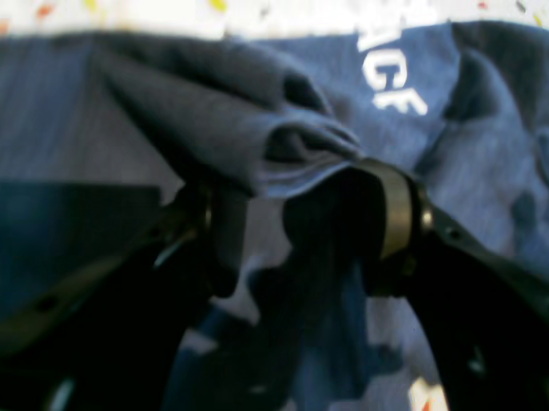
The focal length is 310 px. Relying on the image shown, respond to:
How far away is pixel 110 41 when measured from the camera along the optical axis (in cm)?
12.9

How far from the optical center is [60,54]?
0.123 metres

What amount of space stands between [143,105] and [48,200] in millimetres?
44

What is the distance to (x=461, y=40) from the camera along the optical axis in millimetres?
196

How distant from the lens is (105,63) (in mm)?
124

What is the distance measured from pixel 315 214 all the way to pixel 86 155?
8.5cm

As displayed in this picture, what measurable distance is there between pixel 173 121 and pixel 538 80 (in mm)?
225

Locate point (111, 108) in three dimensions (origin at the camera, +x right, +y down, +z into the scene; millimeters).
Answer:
(-59, -35, 122)

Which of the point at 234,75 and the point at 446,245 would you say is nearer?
the point at 446,245

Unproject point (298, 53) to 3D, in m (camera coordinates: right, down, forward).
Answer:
(0.013, -0.081, 0.166)

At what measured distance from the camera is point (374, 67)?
0.169 meters

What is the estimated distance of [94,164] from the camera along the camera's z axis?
117 mm

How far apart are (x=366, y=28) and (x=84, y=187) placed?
17.3 centimetres

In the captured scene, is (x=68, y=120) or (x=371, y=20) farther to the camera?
(x=371, y=20)

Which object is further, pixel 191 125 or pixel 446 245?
pixel 191 125

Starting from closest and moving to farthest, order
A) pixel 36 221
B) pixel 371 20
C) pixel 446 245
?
pixel 446 245 → pixel 36 221 → pixel 371 20

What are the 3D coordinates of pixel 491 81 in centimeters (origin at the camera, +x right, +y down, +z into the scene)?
(12.9, -7.4, 17.0)

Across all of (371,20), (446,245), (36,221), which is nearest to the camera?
(446,245)

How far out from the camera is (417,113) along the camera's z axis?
6.40 inches

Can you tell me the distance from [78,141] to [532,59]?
25.5 centimetres

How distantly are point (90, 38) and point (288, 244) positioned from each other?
11.2cm

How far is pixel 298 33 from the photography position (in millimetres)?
170

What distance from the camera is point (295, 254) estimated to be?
0.125 m
